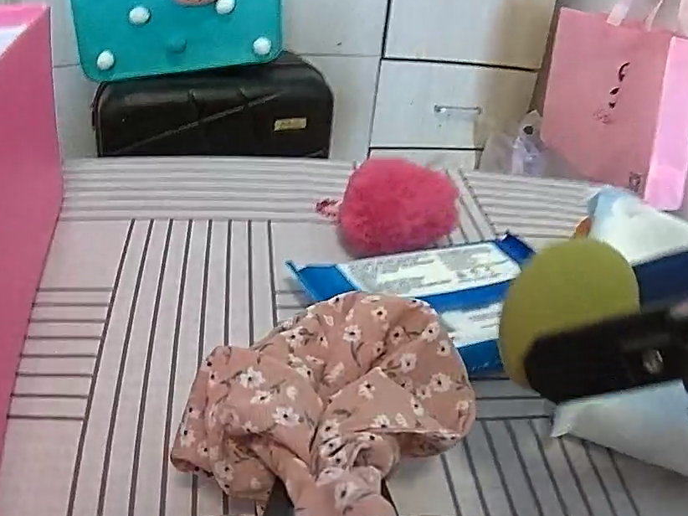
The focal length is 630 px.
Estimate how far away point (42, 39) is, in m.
0.245
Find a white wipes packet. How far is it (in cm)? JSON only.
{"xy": [677, 430], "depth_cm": 21.1}
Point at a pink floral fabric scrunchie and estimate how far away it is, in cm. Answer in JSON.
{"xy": [361, 380], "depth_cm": 16.6}
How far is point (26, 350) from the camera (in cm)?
23.5
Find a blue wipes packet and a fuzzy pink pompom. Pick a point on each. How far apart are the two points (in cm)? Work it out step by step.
Blue wipes packet: at (463, 282), depth: about 28.1 cm
Fuzzy pink pompom: at (397, 203), depth: about 29.3 cm
Offset across the image: about 4.9 cm
Depth offset = 29.3 - 28.1 = 1.2 cm
Straight-line distance = sqrt(offset across the image^2 + depth offset^2) = sqrt(4.9^2 + 1.2^2) = 5.0 cm
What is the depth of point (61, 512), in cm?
18.4
